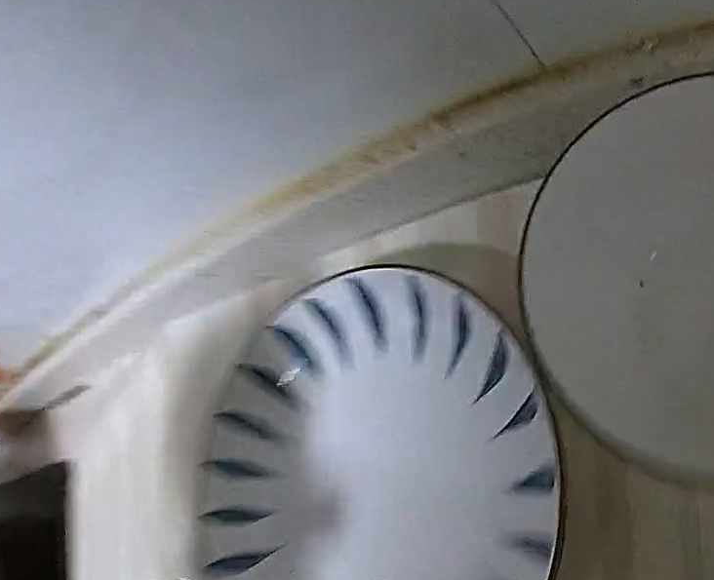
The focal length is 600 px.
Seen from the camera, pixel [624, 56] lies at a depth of 17.2 cm.
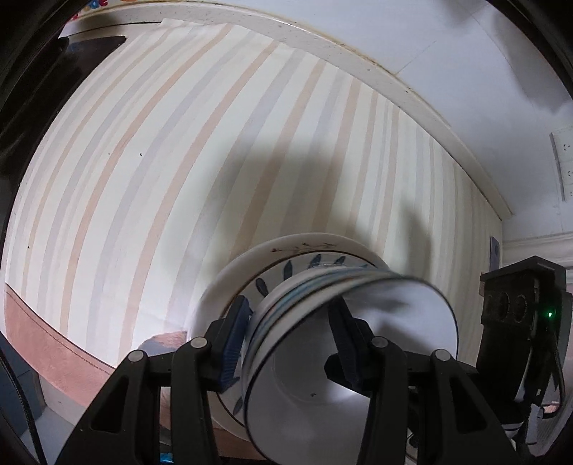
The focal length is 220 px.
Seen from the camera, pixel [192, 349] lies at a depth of 6.9 cm.
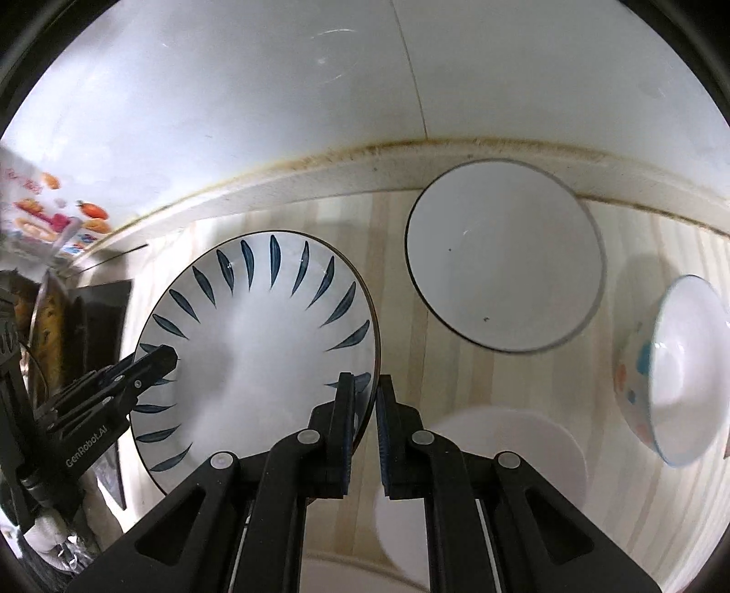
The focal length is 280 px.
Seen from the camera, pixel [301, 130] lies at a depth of 16.1 cm.
